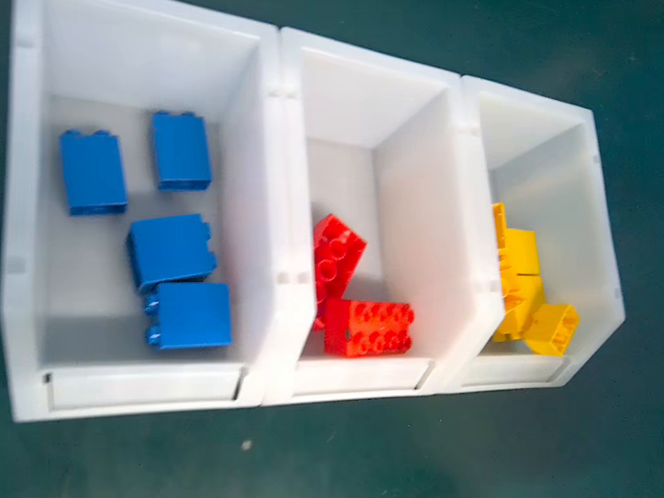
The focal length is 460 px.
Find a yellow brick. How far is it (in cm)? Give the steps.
Pixel: (525, 297)
Edge pixels: (514, 339), (529, 275)
Size in pixels = sqrt((529 - 514)**2 + (339 - 275)**2) = 66 px
Physical size ~ 4.5 cm
Depth = focal length * physical size / size in pixels = 460 * 4.5 / 66 = 31.4 cm
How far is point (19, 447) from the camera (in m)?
0.233
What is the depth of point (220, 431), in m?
0.270
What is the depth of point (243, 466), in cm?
27.2
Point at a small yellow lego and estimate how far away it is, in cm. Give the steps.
Pixel: (548, 336)
Edge pixels: (539, 353), (562, 305)
Size in pixels = sqrt((562 - 539)**2 + (353 - 305)**2) = 53 px
Physical size ~ 3.6 cm
Depth = focal length * physical size / size in pixels = 460 * 3.6 / 53 = 31.2 cm
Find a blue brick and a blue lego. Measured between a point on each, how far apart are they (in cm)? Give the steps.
Blue brick: at (186, 308), depth ~ 24.1 cm
Blue lego: at (90, 153), depth ~ 25.1 cm
Gap across the image ~ 9.5 cm
Depth gap = 25.1 - 24.1 = 1.0 cm
Distance = sqrt(gap across the image**2 + depth gap**2) = sqrt(9.5**2 + 1.0**2) = 9.6 cm
